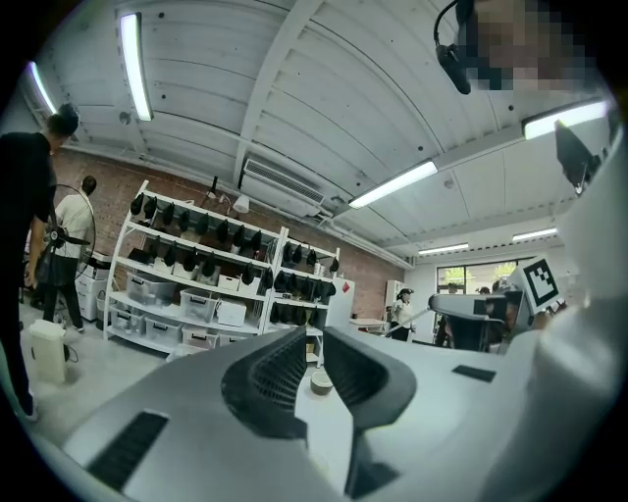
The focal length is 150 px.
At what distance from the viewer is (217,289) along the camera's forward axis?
168.6 centimetres

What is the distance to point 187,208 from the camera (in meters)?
1.59

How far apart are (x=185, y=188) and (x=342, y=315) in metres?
4.03

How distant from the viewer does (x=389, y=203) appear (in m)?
2.81

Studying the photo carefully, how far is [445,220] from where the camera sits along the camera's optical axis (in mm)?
2811

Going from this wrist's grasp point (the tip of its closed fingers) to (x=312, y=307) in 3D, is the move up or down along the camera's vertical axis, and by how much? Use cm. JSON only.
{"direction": "down", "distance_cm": 83.1}

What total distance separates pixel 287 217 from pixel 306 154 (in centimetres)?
151.4

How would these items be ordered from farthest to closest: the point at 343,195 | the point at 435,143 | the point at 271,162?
the point at 343,195
the point at 271,162
the point at 435,143

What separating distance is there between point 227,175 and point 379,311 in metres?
5.82

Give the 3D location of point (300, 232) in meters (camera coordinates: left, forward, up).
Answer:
(0.378, 3.438, 0.517)

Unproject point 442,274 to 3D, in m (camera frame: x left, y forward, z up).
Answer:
(-4.978, 4.880, -0.762)

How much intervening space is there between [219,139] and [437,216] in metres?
4.53

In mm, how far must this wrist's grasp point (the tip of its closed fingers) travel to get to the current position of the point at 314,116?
2195

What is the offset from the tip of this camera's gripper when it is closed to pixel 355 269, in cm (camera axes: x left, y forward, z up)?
(-112.7, 415.2, -36.5)

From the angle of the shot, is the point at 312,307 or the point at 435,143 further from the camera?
the point at 312,307

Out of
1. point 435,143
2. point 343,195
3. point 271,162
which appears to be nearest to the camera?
point 435,143

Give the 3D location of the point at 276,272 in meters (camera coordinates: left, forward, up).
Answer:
(0.603, 2.154, -0.256)

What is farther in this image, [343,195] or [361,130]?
[343,195]

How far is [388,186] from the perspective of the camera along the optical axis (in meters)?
1.81

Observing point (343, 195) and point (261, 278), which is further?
point (343, 195)

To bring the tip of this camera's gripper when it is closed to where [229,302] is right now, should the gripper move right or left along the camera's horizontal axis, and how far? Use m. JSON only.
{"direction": "left", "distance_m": 1.200}

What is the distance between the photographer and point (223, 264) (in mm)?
2326

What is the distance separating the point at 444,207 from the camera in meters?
2.43

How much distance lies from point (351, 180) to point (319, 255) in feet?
4.92

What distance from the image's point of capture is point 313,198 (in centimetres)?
263.7

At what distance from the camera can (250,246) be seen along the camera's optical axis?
202.5cm

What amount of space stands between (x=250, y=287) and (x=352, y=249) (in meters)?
3.13
